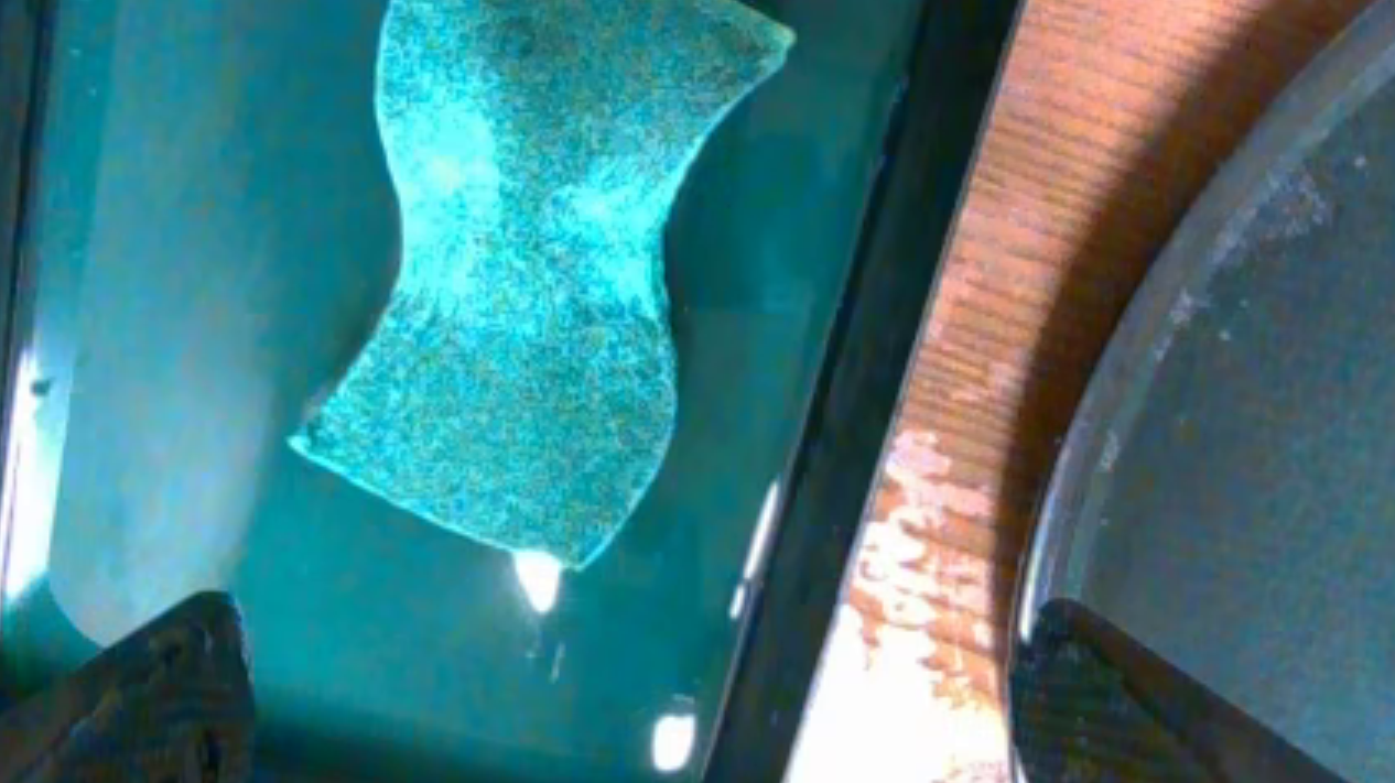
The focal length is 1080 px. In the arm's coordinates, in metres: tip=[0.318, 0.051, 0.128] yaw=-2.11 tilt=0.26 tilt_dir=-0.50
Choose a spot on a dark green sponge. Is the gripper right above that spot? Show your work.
Dark green sponge: at (570, 61)
Going straight down, the gripper lands at: (634, 319)
Gap right in the picture ≈ -0.012 m
Gap up in the picture ≈ 0.051 m
Picture right, in the arm's axes = (cos(yaw), sin(yaw)) = (cos(-2.11), sin(-2.11)) = (-0.513, -0.858)
Picture up, in the arm's axes = (-sin(yaw), cos(yaw)) = (0.858, -0.513)
Move = gap right × picture right + gap up × picture up = -0.012 × (-0.513, -0.858) + 0.051 × (0.858, -0.513) = (0.050, -0.016) m
Goal = tip + move = (0.318, 0.051) + (0.050, -0.016) = (0.368, 0.035) m
Length of the move = √(0.050² + (-0.016)²) = 0.052 m
Lined up (within 0.02 m)? 0.052 ≥ 0.02, so no
